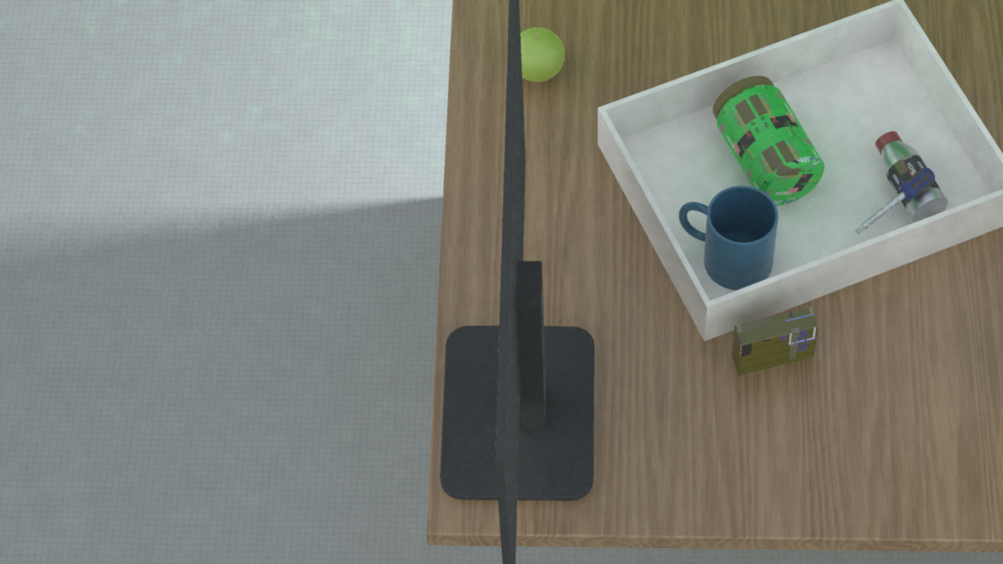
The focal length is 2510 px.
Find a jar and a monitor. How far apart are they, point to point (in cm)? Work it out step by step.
Jar: at (768, 139), depth: about 290.2 cm
Monitor: at (527, 378), depth: about 269.7 cm
Difference in the image plane: about 38.8 cm
Depth difference = 290.2 - 269.7 = 20.5 cm
Total distance = sqrt(difference in the image plane^2 + depth difference^2) = sqrt(38.8^2 + 20.5^2) = 43.9 cm
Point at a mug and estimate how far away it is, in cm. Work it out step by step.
Pixel: (736, 235)
Edges: (719, 192), (754, 283)
Size in the image = sqrt((754 - 719)^2 + (283 - 192)^2) = 97 px
Actual size: about 11.3 cm
Distance = focal length * actual size / size in the image = 2510 * 11.3 / 97 = 292.4 cm
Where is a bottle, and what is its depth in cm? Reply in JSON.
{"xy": [904, 167], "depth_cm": 292.3}
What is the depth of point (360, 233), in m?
3.815
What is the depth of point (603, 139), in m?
2.976
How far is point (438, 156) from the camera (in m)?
3.885
